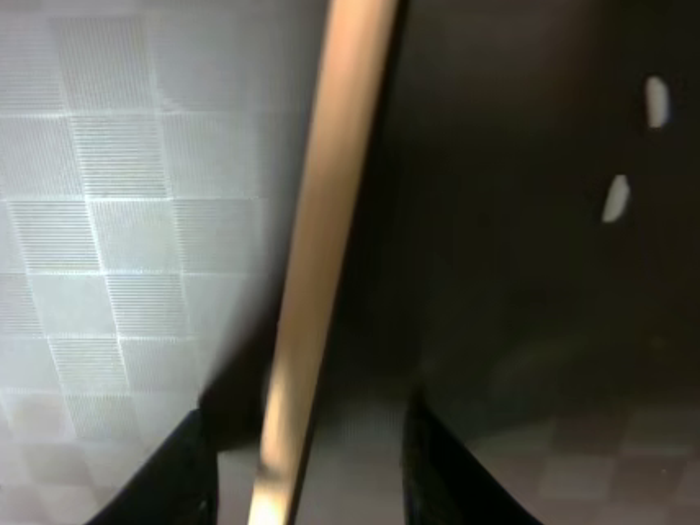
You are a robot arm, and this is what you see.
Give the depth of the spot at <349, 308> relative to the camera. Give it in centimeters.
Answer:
Looks like 8.3 cm.
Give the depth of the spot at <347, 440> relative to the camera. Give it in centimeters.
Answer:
Looks like 9.6 cm.
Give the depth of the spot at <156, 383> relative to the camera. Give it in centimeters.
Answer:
Looks like 9.0 cm.
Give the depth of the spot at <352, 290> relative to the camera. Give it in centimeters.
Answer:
Looks like 8.2 cm.
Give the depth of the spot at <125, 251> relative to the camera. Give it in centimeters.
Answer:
Looks like 7.8 cm.
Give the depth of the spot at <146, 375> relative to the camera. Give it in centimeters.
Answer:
Looks like 8.9 cm.
